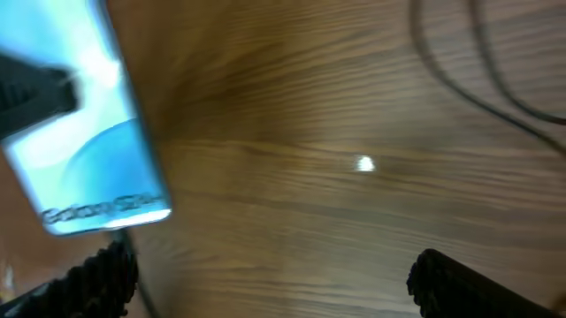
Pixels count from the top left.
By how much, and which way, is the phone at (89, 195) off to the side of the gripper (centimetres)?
Approximately 10.5 cm to the left.
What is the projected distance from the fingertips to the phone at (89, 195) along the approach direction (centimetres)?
Around 6.1 cm to go.
